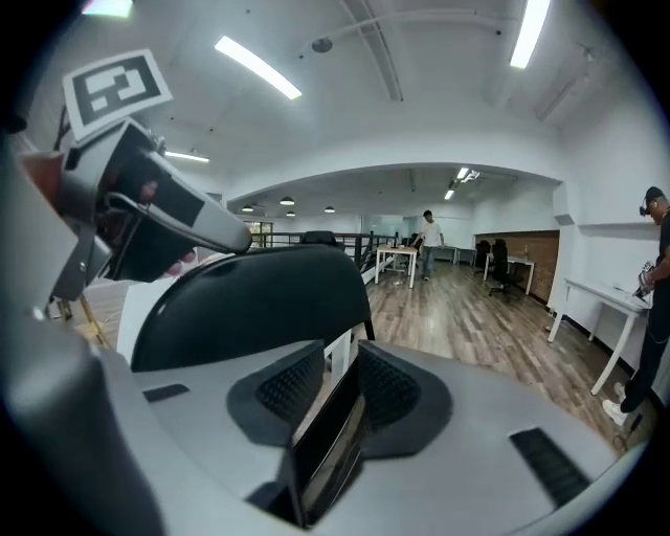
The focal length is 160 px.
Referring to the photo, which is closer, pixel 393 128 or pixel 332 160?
pixel 393 128

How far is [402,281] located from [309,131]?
3.94m

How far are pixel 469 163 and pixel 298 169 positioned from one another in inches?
126.21

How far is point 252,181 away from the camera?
3.95 meters

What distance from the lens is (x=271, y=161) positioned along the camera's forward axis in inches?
136.28

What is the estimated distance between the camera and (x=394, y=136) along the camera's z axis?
2141 mm

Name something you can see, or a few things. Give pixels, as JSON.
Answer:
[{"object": "backrest", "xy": [251, 305]}, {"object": "flat black bar", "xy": [329, 441]}]

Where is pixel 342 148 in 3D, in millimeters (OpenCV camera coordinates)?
(115, -2181, 2595)

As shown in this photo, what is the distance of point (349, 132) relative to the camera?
246.3 cm

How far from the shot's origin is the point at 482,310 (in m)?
1.88

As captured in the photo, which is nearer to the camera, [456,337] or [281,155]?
[456,337]

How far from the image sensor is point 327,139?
8.829ft

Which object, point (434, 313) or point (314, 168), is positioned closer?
point (434, 313)

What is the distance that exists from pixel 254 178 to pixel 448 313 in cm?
535.9

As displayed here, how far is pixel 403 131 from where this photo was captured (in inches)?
80.68

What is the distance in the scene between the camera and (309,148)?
2.91 m

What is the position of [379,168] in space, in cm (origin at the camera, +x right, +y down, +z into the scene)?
(74.1, -166.4, 245.6)

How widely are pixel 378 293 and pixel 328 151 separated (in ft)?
9.50
